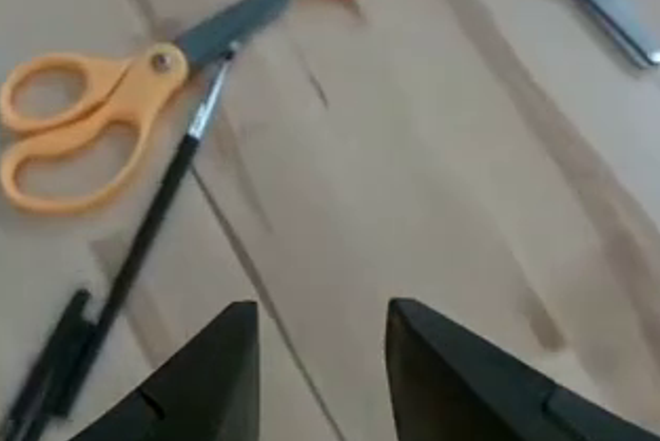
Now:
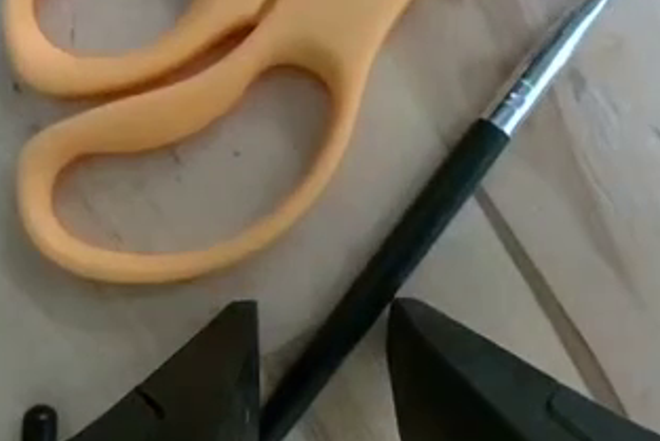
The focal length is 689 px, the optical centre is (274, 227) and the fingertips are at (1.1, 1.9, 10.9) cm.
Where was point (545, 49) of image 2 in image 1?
[206, 100]
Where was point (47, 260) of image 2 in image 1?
[11, 203]
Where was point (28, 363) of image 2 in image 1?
out of view
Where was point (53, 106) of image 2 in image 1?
[16, 136]
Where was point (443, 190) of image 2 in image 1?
[176, 167]
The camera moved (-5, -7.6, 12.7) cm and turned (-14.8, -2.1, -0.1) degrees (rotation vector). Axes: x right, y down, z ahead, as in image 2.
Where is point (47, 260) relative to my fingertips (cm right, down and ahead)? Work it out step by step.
In image 1: (11, 203)
Lens distortion: small
Without the rotation = (11, 203) rotated by (14.8, 2.1, 0.1) degrees = (29, 20)
Shift in y = 20 - 260 = -240 px
Pixels from centre = 20 - 227 = -207 px
Depth = (focal length * move down - pixels from centre * move ahead) / shift = (689 * (-7.6) - (-207) * 12.7) / (-240) = (-5236.4 - (-2628.9)) / (-240) = -2607.5 / (-240) = 10.9 cm
Right of the camera = (x - centre x) * depth / focal length = (47 - 274) * 10.9 / 689 = -3.6 cm
Down from the camera = (y - centre y) * depth / focal length = (260 - 227) * 10.9 / 689 = 0.5 cm
Offset = (right, down, depth) - fingertips = (-3.6, 0.5, 10.9) - (1.1, 1.9, 10.9) = (-4.7, -1.4, 0.0) cm
Between the fingers? maybe
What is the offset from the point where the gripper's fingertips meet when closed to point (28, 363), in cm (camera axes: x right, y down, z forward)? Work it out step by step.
In image 1: out of view, so can't triangulate
Depth: about 10.9 cm
Right of the camera = (x - centre x) * depth / focal length = (28 - 274) * 10.9 / 689 = -3.9 cm
Down from the camera = (y - centre y) * depth / focal length = (363 - 227) * 10.9 / 689 = 2.2 cm
Offset = (right, down, depth) - fingertips = (-3.9, 2.2, 10.9) - (1.1, 1.9, 10.9) = (-5.0, 0.3, 0.0) cm
Between the fingers? maybe
